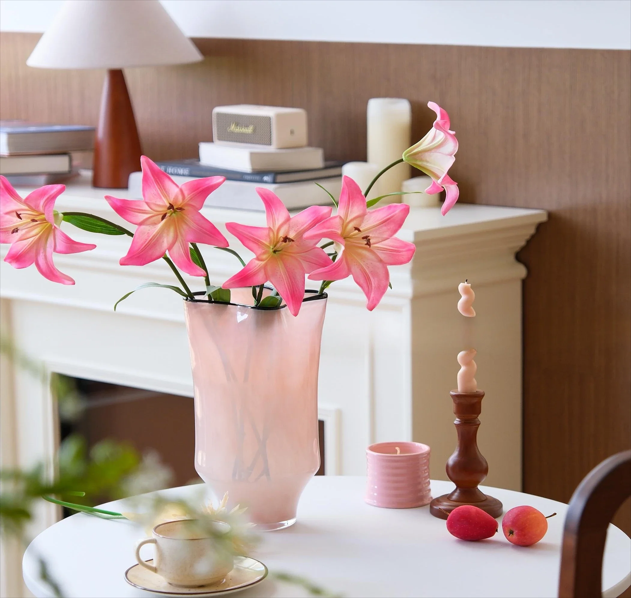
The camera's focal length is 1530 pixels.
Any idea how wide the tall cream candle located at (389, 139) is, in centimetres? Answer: About 6.9 cm
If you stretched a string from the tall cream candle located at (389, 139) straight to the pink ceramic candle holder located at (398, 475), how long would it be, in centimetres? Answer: About 83.8 cm
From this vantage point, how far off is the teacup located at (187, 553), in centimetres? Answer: About 158.2 cm
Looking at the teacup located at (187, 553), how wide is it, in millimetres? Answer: About 70 mm
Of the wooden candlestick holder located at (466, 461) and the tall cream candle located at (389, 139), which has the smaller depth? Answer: The wooden candlestick holder
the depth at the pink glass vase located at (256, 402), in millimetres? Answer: About 1710 mm
